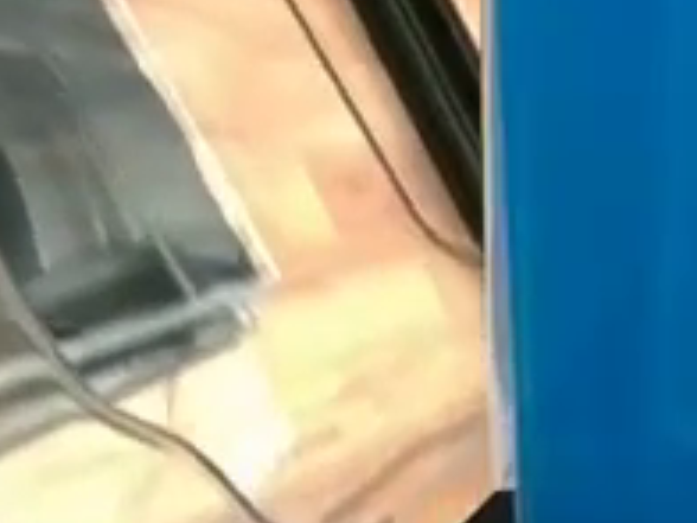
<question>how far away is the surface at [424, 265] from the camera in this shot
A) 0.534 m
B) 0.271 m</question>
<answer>A) 0.534 m</answer>
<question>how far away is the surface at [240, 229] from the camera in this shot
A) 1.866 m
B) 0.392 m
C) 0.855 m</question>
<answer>B) 0.392 m</answer>
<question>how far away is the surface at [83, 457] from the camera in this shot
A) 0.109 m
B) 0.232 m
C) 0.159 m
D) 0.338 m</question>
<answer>D) 0.338 m</answer>
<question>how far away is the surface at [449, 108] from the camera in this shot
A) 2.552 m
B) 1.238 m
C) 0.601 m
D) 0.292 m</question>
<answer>C) 0.601 m</answer>
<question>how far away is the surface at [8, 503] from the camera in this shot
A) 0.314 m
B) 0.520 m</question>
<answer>A) 0.314 m</answer>
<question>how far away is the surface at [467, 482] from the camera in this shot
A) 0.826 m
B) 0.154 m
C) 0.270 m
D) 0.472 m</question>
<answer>D) 0.472 m</answer>
